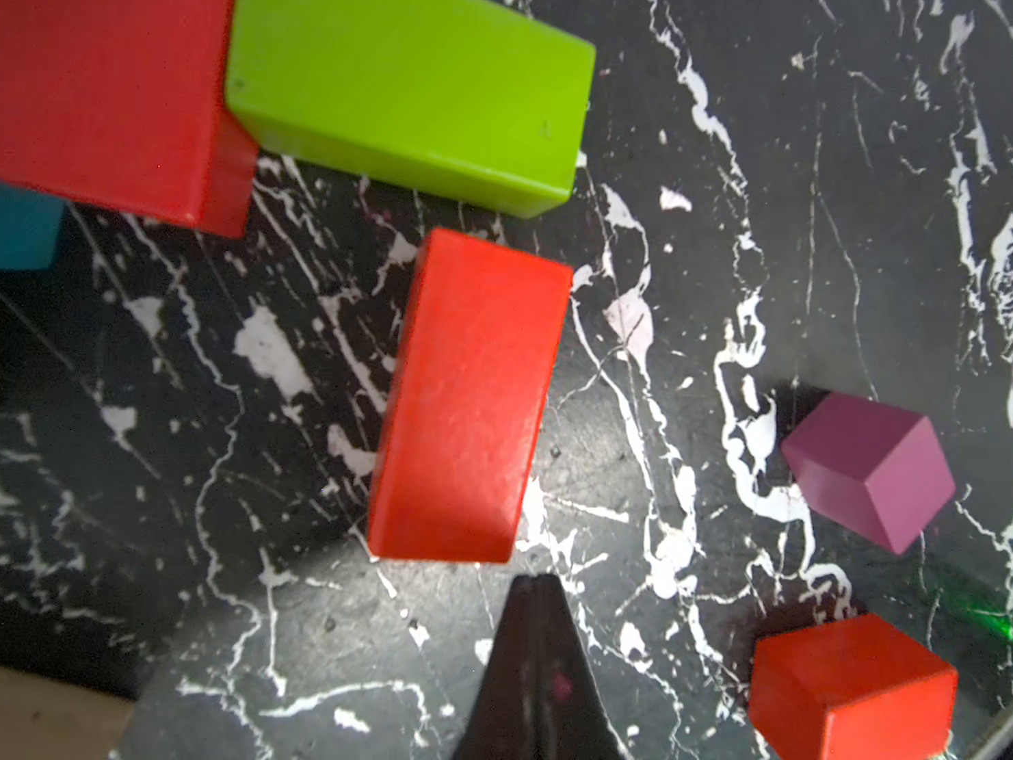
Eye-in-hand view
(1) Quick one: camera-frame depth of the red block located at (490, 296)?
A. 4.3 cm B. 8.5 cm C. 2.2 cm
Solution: B.
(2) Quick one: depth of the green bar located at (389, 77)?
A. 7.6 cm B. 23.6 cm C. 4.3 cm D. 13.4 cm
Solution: A.
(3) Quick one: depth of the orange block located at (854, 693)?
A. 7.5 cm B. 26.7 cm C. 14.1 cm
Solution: C.
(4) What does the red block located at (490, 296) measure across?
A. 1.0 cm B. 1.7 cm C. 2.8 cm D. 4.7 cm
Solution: C.
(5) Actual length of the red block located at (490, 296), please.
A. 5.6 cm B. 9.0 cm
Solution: A.
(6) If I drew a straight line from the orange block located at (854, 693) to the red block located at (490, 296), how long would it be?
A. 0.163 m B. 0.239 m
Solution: A.
